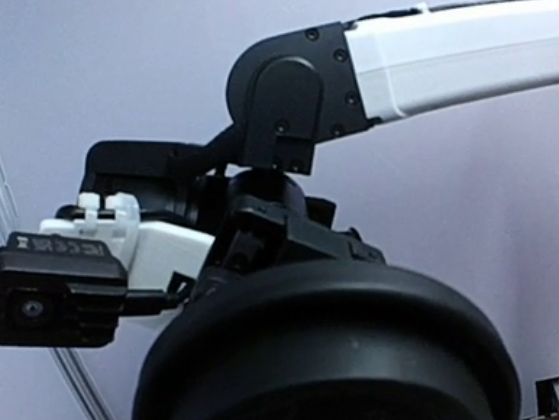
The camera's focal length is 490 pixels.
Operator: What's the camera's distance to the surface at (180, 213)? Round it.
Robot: 24 centimeters
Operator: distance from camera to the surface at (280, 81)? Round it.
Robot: 22 centimeters
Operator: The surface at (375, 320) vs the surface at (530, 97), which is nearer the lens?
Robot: The surface at (375, 320)
